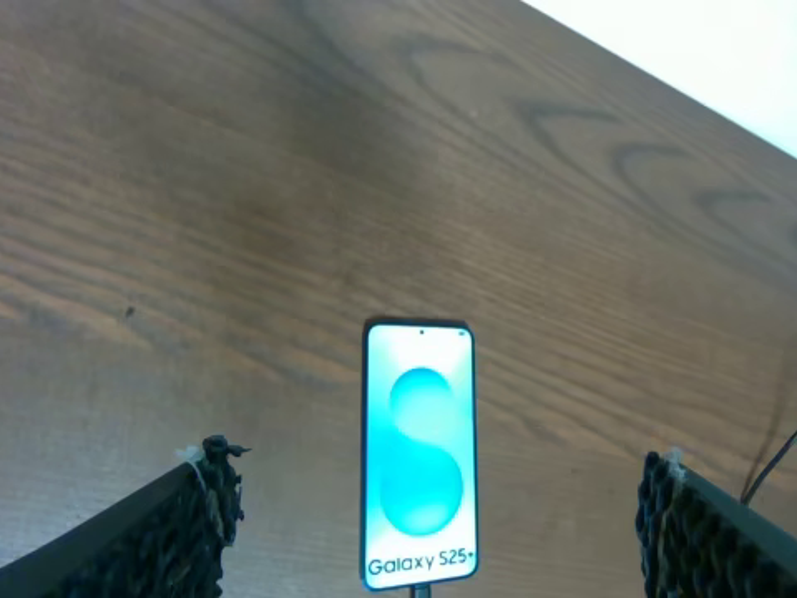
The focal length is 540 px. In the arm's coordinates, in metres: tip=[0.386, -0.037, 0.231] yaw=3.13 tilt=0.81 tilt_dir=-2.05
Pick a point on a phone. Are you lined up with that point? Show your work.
Phone: at (417, 381)
Going straight down, the gripper lands at: (259, 448)
Error right in the picture ≈ 0.092 m
Error up in the picture ≈ 0.042 m
Picture right, in the arm's axes = (cos(yaw), sin(yaw)) = (cos(3.13), sin(3.13)) = (-1.000, 0.012)
Picture up, in the arm's axes = (-sin(yaw), cos(yaw)) = (-0.012, -1.000)
Move = error right · picture right + error up · picture up = 0.092 · (-1.000, 0.012) + 0.042 · (-0.012, -1.000) = (-0.093, -0.041) m
Target = tip + move = (0.386, -0.037) + (-0.093, -0.041) = (0.293, -0.078) m
Distance to move = √((-0.093)² + (-0.041)²) = 0.102 m
Lined up (within 0.02 m)? 0.102 ≥ 0.02, so no
